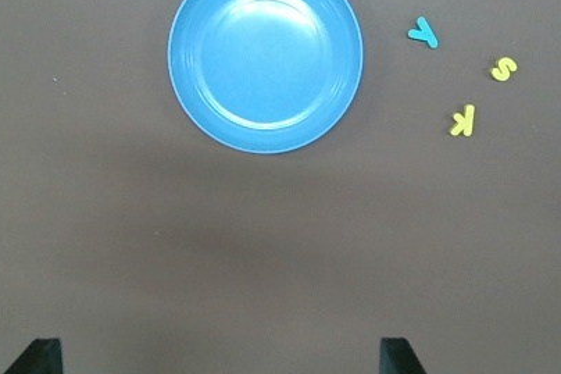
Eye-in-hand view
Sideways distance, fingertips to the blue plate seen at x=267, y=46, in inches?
right by 0.8
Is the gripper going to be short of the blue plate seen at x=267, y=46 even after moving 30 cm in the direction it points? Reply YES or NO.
YES.
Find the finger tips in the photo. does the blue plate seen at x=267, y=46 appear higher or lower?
Higher.
